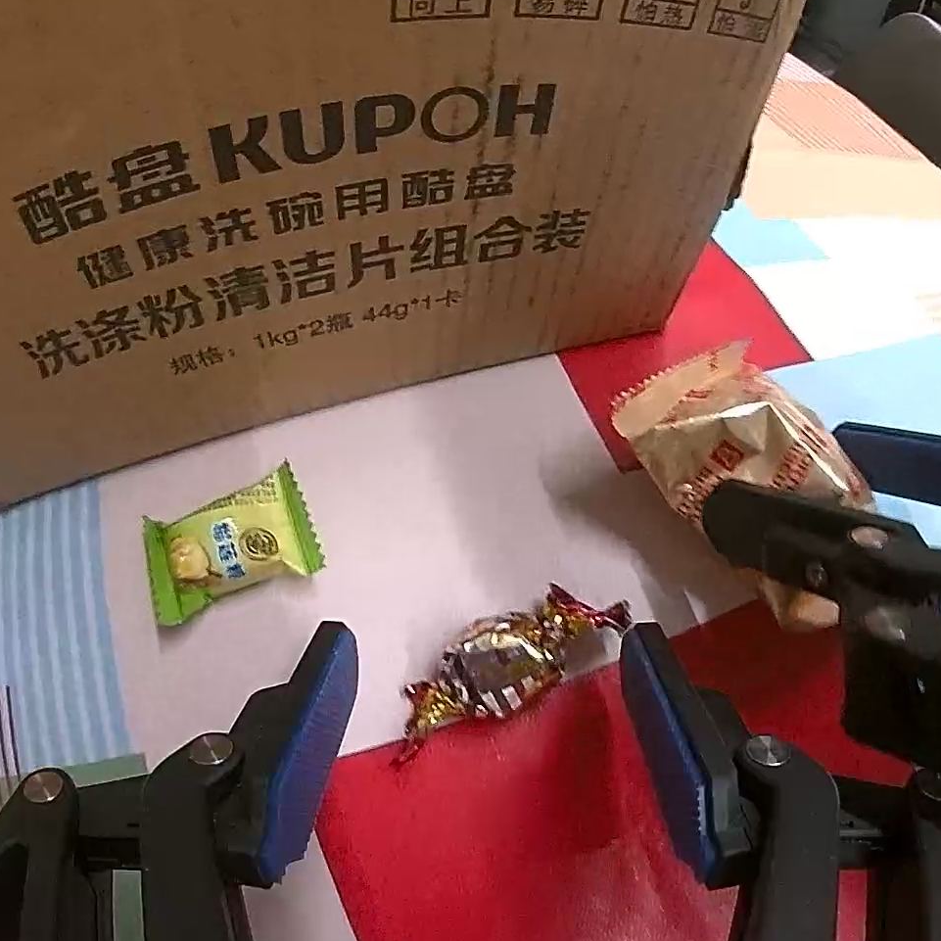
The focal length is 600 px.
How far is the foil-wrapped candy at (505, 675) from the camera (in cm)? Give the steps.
Physical span ~ 2.1 cm
Edges: (470, 625), (526, 704)
Apparent span = sqrt((526 - 470)**2 + (704 - 625)**2) = 97 px
Distance = focal length * physical span / apparent span = 600 * 2.1 / 97 = 13.0 cm
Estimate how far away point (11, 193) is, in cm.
7.0
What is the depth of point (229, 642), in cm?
13.4
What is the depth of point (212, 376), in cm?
13.4
